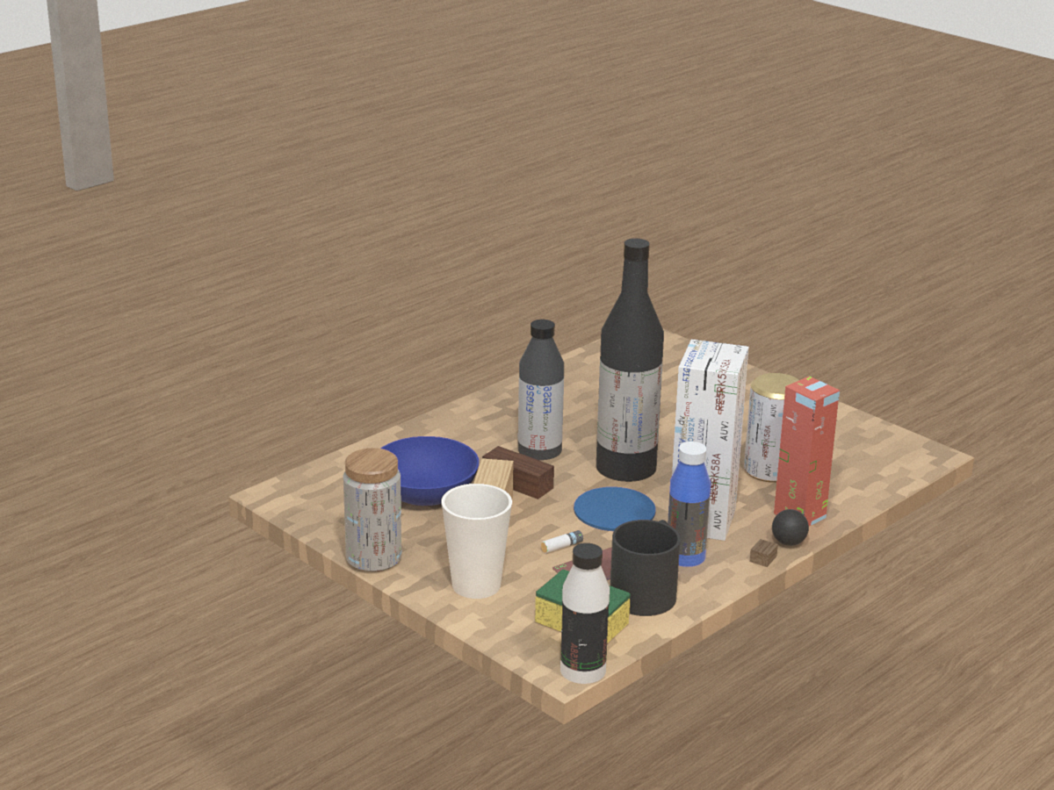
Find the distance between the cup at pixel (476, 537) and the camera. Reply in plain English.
1.94 meters from the camera.

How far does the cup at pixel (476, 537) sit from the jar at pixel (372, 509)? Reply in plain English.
Somewhere around 0.13 meters.

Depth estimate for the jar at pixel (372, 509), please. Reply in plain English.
Around 1.98 meters.

